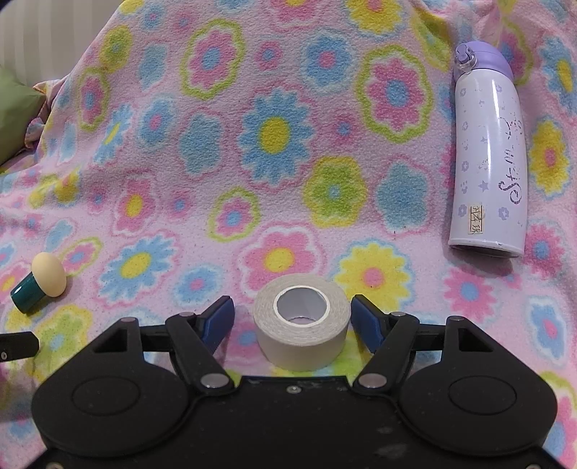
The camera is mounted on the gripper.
* **the spot at [474, 259] vs the spot at [148, 430] farther:** The spot at [474, 259].
* **distance between the spot at [167, 39] and the spot at [146, 126]:** 3.8 inches.
* **lens-to-spot at [318, 116] distance:** 7.8 inches.
* **the spot at [355, 158] vs the spot at [494, 290] depth delta:** 2.1 inches.
